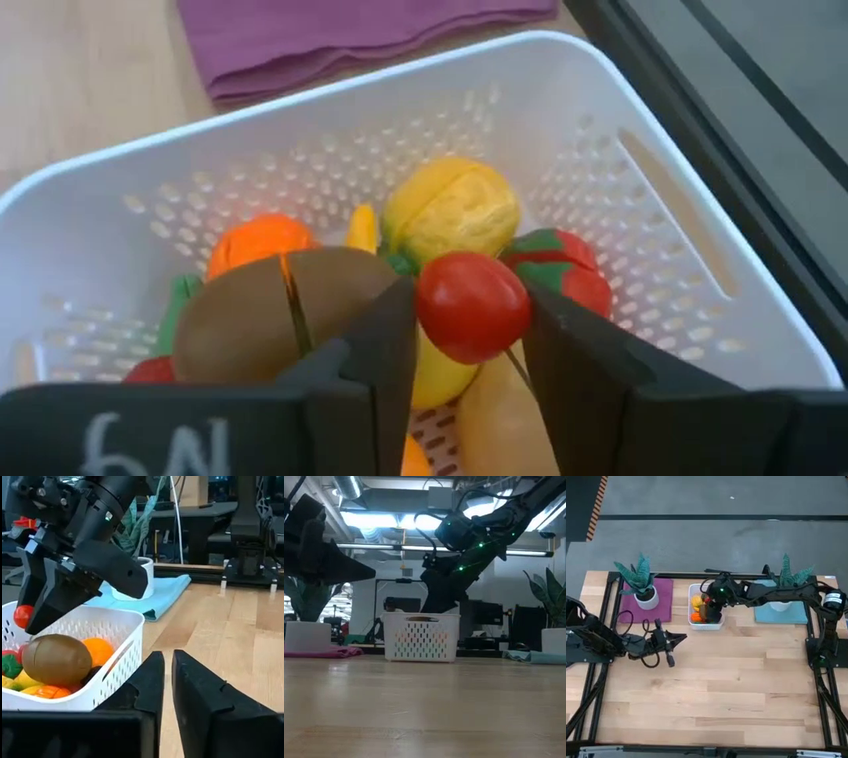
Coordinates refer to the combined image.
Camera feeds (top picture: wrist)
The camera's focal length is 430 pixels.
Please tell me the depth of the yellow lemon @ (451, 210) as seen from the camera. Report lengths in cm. Depth: 16.5 centimeters.
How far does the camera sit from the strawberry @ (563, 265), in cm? Approximately 16.9 centimeters.
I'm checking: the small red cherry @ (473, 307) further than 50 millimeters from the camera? yes
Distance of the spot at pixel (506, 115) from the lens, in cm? It's about 17.8 centimeters away.
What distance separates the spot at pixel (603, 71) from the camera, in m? Somewhere near 0.148 meters.
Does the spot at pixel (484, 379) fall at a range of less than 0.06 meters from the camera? no
